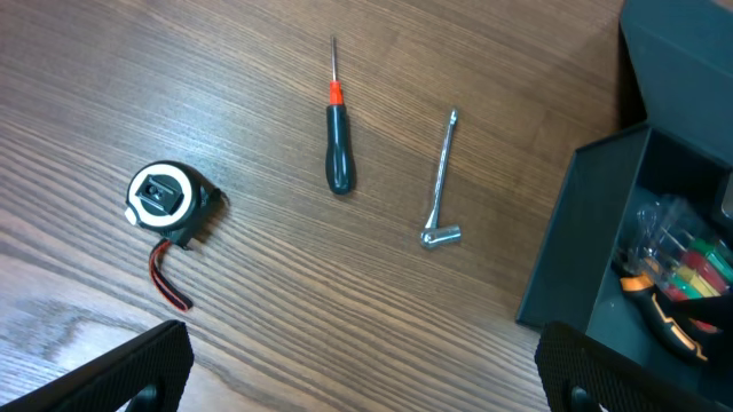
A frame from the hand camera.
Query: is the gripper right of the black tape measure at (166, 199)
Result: yes
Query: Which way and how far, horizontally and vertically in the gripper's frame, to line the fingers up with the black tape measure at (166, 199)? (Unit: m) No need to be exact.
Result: left: 0.14 meters, then down: 0.04 meters
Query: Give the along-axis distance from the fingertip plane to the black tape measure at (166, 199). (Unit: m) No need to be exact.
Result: 0.17 meters
